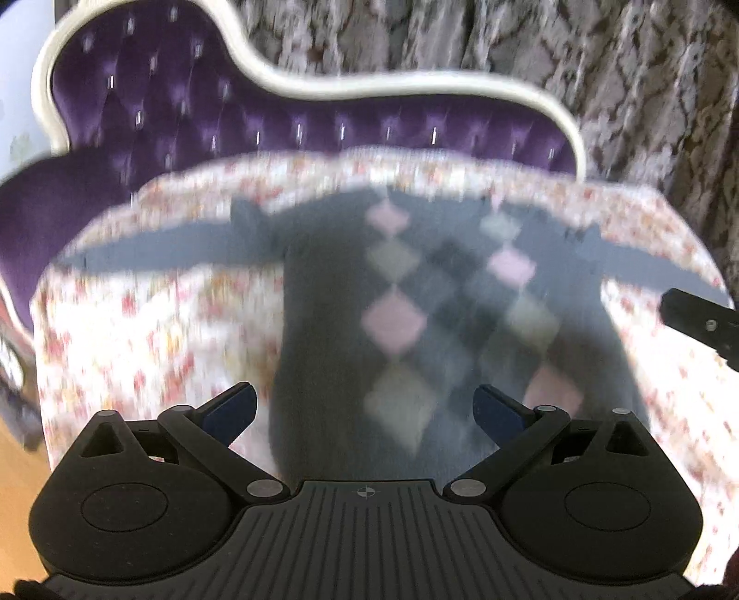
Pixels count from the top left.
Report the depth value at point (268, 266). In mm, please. The depth is 378 mm.
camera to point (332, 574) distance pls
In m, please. About 0.040 m from the camera.
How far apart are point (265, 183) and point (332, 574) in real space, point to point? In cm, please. Somewhere around 57.8 cm.
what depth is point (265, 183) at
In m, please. Depth: 0.535 m.
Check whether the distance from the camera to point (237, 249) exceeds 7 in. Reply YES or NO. YES.
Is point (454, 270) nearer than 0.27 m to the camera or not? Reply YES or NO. NO.
